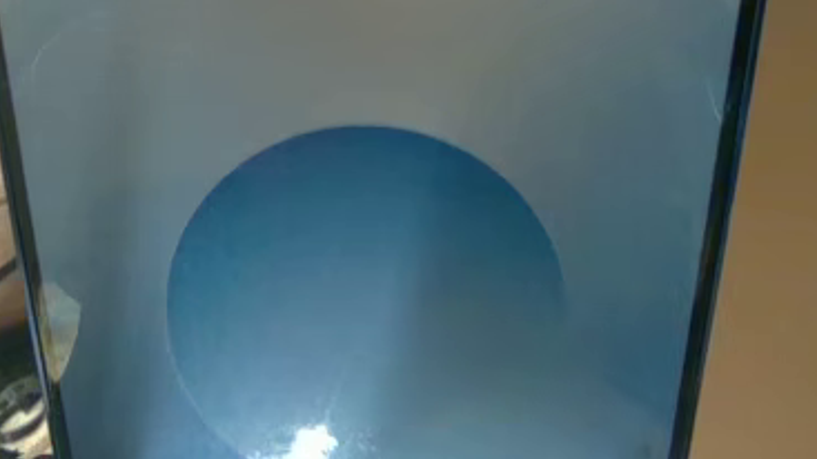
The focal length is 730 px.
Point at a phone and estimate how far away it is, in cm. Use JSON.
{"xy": [368, 72], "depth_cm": 7.4}
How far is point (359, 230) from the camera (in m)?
0.080
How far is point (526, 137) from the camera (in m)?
0.076
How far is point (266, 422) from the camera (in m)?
0.087
